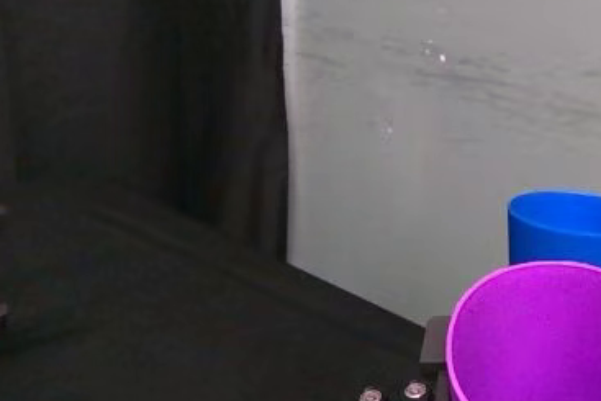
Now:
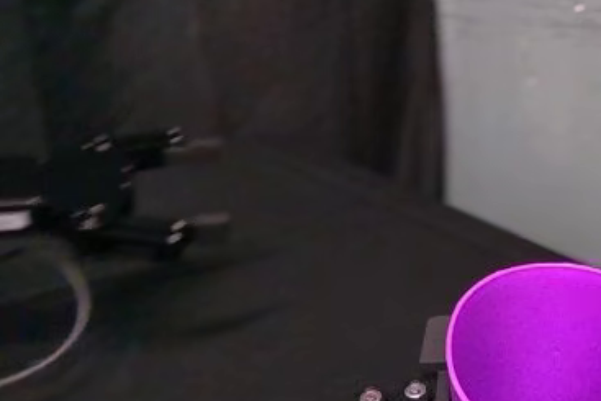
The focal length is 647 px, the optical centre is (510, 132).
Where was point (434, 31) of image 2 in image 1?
[285, 71]
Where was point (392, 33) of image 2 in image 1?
[237, 71]
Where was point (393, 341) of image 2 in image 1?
out of view
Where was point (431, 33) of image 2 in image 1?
[281, 73]
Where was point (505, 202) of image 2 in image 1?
[355, 256]
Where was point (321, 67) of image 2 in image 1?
[151, 106]
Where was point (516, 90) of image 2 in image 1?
[372, 139]
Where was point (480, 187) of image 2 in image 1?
[328, 243]
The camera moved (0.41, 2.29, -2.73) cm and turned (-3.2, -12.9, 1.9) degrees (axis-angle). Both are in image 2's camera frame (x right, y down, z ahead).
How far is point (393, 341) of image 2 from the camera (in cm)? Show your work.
Match in image 1: out of view, so can't triangulate
Depth ≈ 42.4 cm
